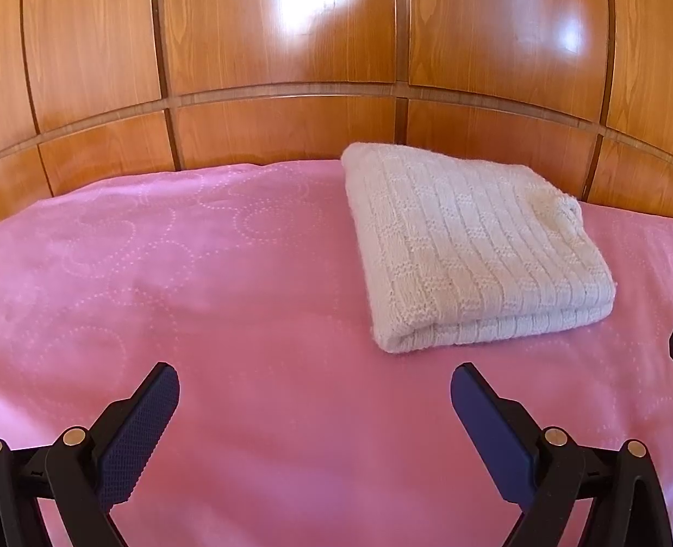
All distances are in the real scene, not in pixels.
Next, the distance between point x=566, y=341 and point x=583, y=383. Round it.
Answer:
About 4 cm
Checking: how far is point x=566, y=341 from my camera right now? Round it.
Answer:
About 22 cm
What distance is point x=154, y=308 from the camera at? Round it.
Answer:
About 25 cm
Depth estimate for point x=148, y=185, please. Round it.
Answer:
About 47 cm
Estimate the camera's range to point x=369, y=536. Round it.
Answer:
About 13 cm
